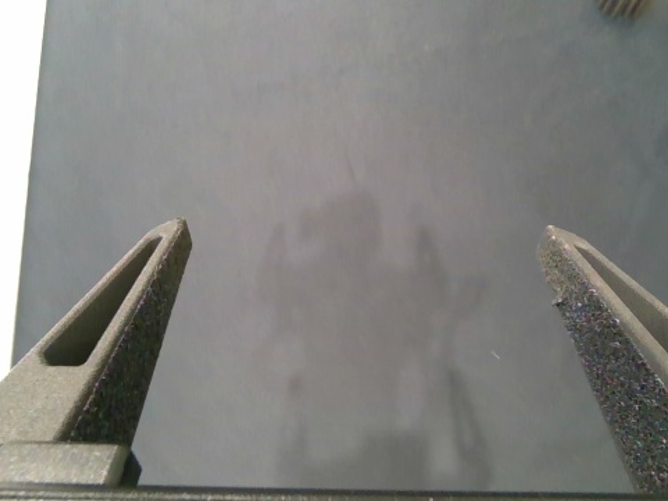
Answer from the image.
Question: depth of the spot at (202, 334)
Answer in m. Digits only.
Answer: 0.323

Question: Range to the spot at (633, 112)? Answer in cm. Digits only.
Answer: 34.7

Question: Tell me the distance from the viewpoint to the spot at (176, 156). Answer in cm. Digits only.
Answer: 37.4

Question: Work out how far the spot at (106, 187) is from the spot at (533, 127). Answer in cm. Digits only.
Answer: 34.7

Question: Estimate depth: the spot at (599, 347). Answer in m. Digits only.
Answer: 0.097

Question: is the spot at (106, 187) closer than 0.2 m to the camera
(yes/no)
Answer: No.

